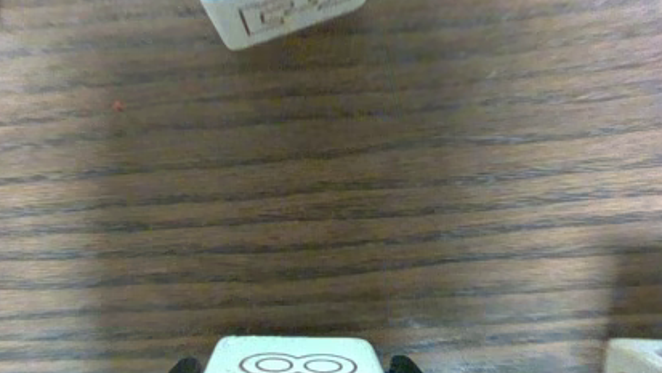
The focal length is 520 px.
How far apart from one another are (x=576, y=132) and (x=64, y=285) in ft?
0.360

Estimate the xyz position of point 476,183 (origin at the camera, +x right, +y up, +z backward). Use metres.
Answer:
(0.029, 0.001, -0.109)

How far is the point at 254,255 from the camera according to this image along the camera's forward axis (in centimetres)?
10.6

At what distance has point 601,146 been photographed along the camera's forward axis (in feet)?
0.361

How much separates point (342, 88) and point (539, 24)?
0.041m

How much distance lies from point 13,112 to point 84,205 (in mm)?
24

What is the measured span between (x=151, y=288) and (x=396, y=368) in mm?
52

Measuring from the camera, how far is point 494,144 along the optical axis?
0.109 m

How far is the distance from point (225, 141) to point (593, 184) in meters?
0.075

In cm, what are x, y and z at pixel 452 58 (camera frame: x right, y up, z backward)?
(2.4, 2.6, -10.8)

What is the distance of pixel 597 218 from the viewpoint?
0.110 metres

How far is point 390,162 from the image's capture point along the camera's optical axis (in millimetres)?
108

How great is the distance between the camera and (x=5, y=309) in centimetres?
10.3

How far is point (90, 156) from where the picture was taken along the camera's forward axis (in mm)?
104

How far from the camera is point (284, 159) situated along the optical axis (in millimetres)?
106

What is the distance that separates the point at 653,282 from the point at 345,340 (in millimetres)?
65

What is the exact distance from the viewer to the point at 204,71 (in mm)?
105

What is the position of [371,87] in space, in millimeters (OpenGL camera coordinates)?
(8, 20, -107)
